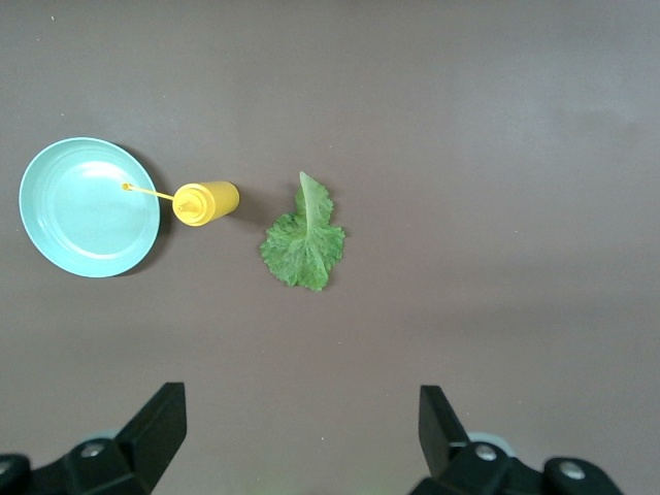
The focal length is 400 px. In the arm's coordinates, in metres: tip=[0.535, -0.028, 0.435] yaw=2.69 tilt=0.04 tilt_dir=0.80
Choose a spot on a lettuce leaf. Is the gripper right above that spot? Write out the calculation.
Lettuce leaf: at (303, 242)
Going straight down, the gripper lands at: (325, 246)
Gap right in the picture: about -0.032 m
Gap up in the picture: about 0.006 m
Picture right, in the arm's axes = (cos(yaw), sin(yaw)) = (cos(2.69), sin(2.69)) = (-0.900, 0.436)
Picture up, in the arm's axes = (-sin(yaw), cos(yaw)) = (-0.436, -0.900)
Move = gap right * picture right + gap up * picture up = -0.032 * (-0.900, 0.436) + 0.006 * (-0.436, -0.900) = (0.026, -0.019) m
Target = tip + move = (0.535, -0.028) + (0.026, -0.019) = (0.561, -0.047) m
Length of the move = sqrt(0.026^2 + (-0.019)^2) = 0.032 m
Lined up (within 0.02 m)? 0.032 >= 0.02, so no
